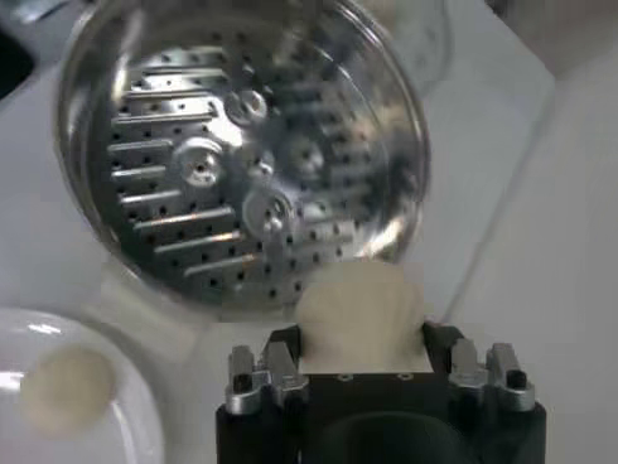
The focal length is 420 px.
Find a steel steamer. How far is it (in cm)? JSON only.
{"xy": [244, 151], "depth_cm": 39.4}
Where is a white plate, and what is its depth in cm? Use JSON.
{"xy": [130, 417], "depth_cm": 43.5}
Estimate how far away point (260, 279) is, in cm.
38.3
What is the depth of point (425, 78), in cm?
67.0
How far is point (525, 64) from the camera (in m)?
0.77
